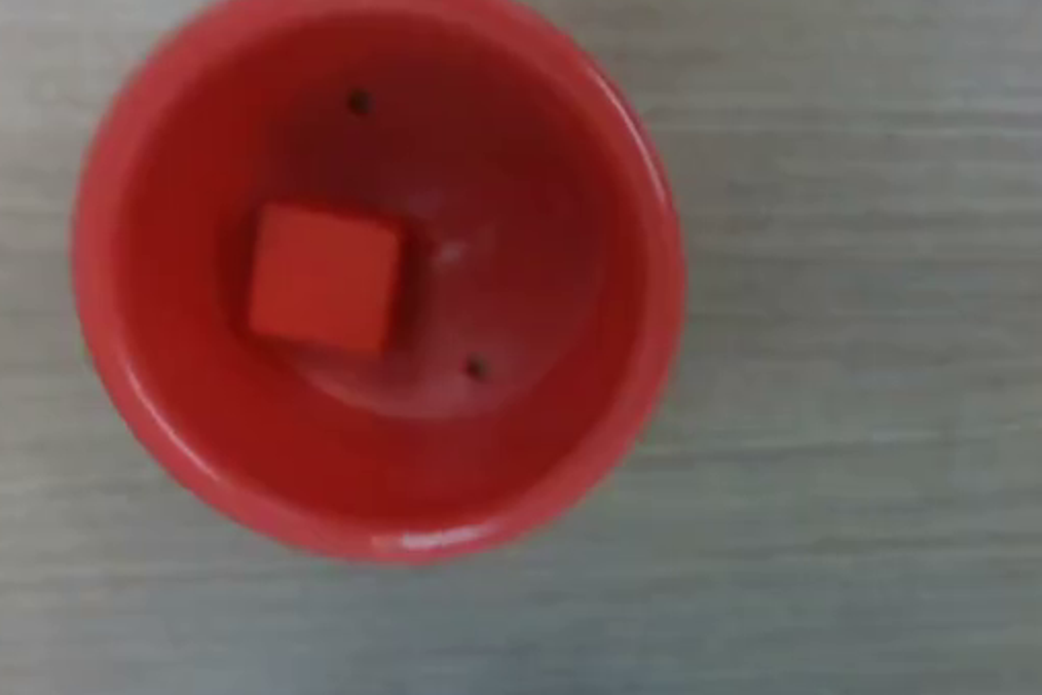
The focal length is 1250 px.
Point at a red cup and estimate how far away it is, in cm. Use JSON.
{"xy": [438, 116], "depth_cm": 25.4}
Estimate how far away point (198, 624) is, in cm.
29.7
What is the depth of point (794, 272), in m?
0.274
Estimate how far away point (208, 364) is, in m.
0.229
